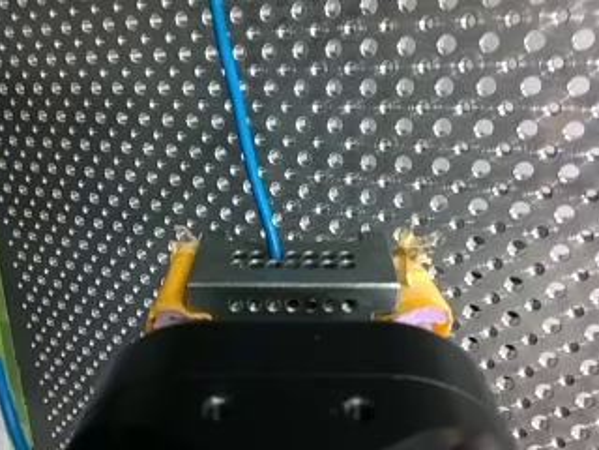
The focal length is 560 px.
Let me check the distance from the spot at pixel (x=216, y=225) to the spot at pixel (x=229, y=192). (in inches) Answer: 1.2
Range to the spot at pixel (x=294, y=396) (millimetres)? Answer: 74
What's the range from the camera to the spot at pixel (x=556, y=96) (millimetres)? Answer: 259
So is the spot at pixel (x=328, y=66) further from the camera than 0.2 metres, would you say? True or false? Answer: true
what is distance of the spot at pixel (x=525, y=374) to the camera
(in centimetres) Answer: 30.5
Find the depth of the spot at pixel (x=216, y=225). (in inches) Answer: 14.9
